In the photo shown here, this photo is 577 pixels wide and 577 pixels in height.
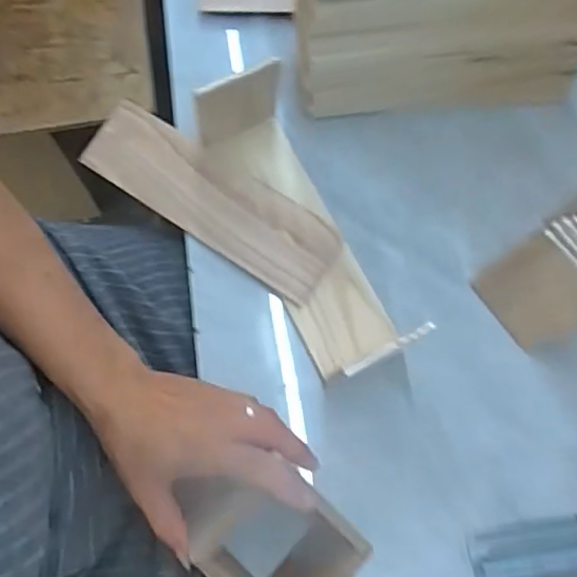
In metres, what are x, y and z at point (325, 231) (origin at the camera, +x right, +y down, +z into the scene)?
(0.029, -0.051, 0.529)

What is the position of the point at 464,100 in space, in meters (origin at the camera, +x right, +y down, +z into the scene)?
(0.160, -0.176, 0.566)

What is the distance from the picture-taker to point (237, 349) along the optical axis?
0.540 metres

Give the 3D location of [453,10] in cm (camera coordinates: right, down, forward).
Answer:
(11.7, -20.3, 43.6)

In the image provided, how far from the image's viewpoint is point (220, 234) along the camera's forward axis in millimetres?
544

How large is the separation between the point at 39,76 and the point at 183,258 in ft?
1.537

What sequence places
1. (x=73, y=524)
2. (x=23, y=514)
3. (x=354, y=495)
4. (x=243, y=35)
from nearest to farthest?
(x=23, y=514) < (x=73, y=524) < (x=354, y=495) < (x=243, y=35)

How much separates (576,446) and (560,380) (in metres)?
0.053

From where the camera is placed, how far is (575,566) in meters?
0.509

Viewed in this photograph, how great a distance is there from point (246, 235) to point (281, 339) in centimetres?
9.5

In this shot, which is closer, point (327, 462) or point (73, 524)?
point (73, 524)

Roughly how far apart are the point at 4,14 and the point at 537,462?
0.869m

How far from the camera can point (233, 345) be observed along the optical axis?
1.774ft

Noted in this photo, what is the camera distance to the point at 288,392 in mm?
530

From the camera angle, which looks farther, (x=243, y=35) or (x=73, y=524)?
(x=243, y=35)

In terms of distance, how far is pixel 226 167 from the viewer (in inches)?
21.11

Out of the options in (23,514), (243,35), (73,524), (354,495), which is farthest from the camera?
(243,35)

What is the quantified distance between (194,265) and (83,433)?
16.9 centimetres

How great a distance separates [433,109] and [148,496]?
1.350 feet

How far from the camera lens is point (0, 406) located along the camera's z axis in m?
0.322

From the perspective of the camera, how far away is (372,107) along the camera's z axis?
1.836 ft

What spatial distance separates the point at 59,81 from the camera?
81.3 cm
